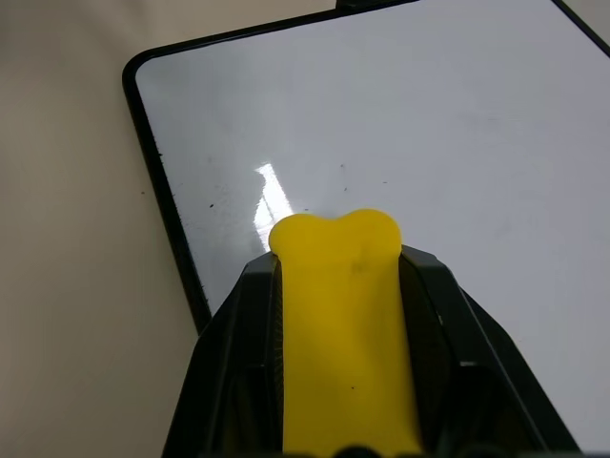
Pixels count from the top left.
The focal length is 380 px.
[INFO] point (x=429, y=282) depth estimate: 2.9 inches
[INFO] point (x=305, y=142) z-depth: 5.4 inches
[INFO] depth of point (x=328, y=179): 5.2 inches
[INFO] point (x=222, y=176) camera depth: 5.1 inches
